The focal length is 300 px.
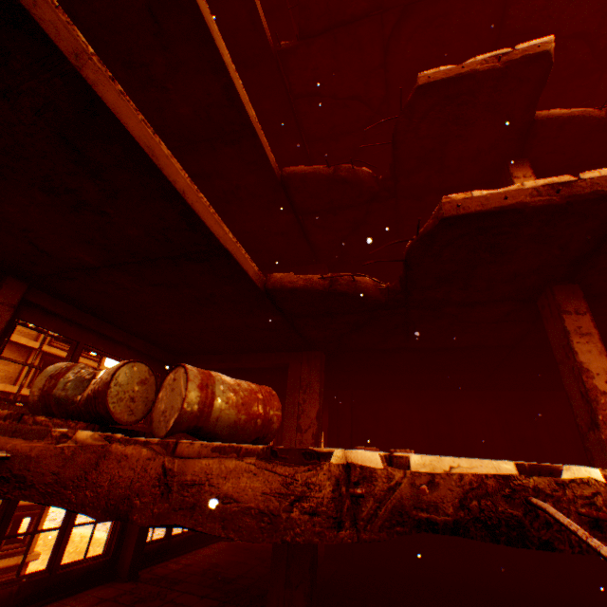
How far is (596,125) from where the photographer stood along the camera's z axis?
218 inches

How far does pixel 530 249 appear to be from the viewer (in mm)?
4336

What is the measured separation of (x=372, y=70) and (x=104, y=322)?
365 inches

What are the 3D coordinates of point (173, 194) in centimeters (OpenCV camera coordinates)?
(-162, -135, 376)

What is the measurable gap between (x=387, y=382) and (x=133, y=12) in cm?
1144

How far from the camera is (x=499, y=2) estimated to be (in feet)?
21.1

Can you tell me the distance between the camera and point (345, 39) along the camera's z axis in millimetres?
7109

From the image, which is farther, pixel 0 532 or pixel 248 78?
pixel 248 78

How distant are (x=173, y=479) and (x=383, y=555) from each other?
11866 millimetres

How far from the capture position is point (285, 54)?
7457mm

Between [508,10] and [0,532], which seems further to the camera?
[508,10]

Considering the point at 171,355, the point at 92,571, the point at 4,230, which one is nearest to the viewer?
the point at 4,230

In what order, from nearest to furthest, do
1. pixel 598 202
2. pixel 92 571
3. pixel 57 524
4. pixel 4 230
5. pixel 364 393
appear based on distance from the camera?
1. pixel 598 202
2. pixel 4 230
3. pixel 92 571
4. pixel 364 393
5. pixel 57 524

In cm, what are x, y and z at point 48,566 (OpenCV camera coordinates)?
(-529, 547, 631)

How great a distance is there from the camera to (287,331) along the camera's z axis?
7480 mm

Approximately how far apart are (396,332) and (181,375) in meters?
5.82

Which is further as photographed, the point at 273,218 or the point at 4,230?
the point at 273,218

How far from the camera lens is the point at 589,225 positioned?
3803 mm

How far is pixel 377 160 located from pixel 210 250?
295 inches

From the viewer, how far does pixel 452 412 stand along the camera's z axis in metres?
11.3

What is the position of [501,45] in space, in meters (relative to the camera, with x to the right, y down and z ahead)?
(4.56, -5.96, 7.00)

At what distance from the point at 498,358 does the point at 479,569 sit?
6630 millimetres

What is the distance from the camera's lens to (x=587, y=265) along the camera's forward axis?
14.5 feet
